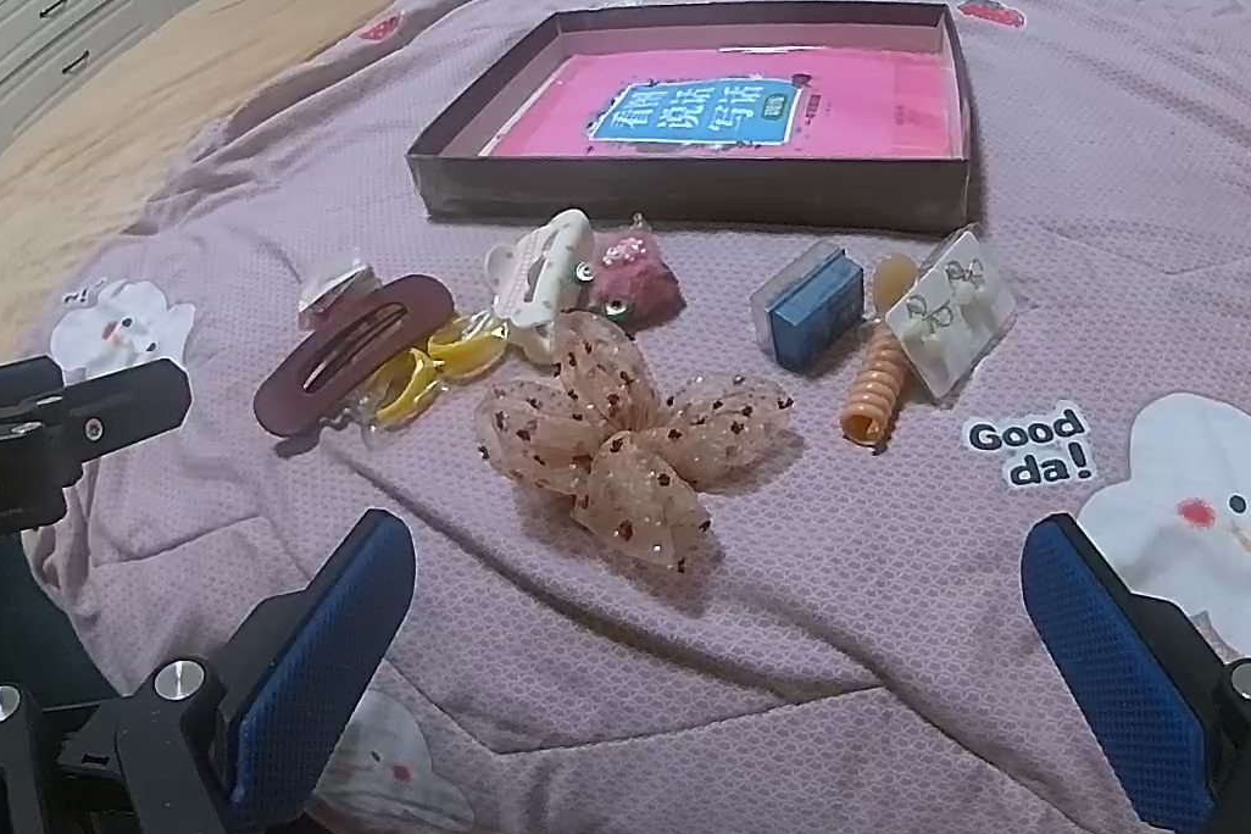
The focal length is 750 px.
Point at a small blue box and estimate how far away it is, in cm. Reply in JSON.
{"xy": [810, 307], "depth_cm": 28.7}
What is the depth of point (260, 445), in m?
0.295
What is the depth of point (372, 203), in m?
0.435
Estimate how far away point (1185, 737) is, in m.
0.062
